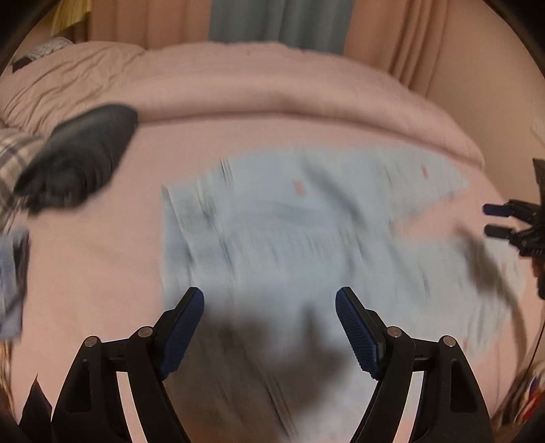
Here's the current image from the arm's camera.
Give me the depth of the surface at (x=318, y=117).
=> Around 395 millimeters.
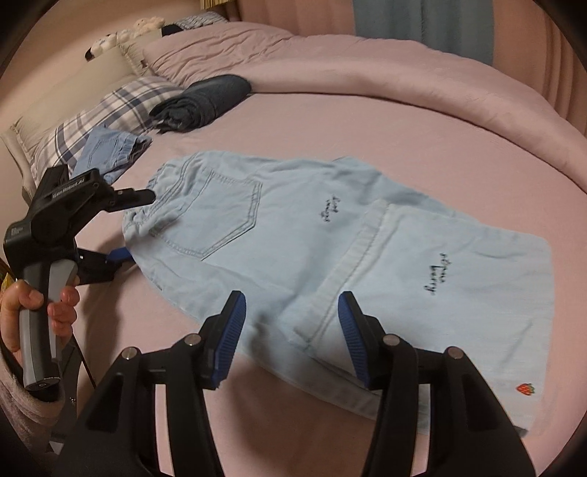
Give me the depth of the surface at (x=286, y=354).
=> Around 123 millimeters.
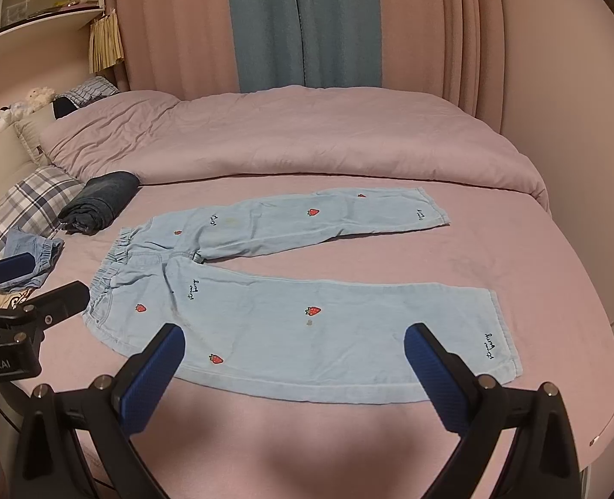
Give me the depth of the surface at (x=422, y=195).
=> Around 475 millimeters.
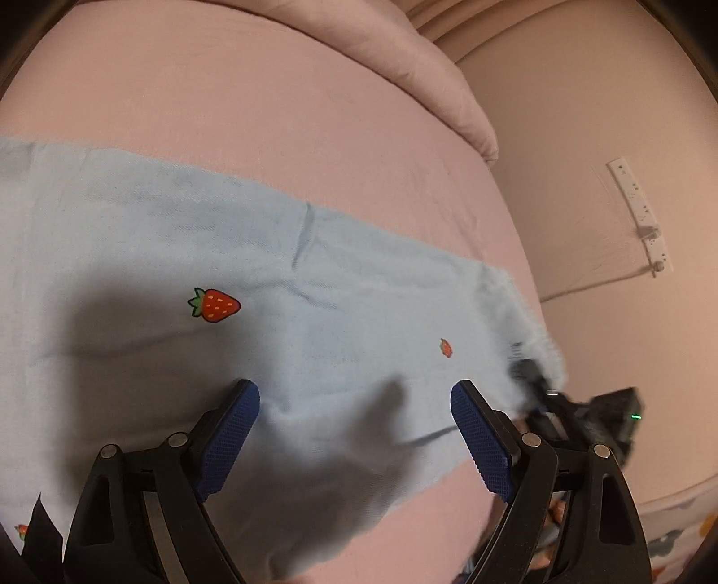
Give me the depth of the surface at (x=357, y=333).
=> Around 139 millimeters.
